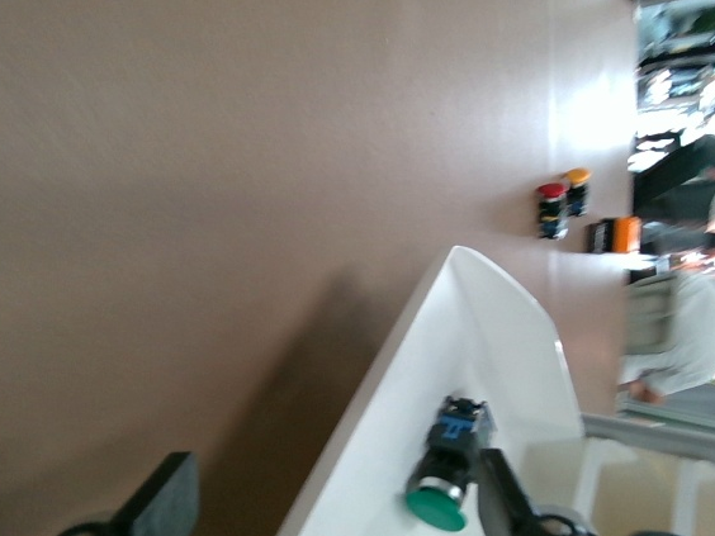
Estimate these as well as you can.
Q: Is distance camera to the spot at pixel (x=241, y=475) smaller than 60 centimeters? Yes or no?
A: yes
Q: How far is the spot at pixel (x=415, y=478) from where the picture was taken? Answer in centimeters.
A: The depth is 30.8 centimeters.
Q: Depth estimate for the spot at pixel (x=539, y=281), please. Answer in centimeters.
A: Close to 73.4 centimeters.
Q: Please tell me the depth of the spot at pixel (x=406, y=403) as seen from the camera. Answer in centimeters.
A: The depth is 28.8 centimeters.
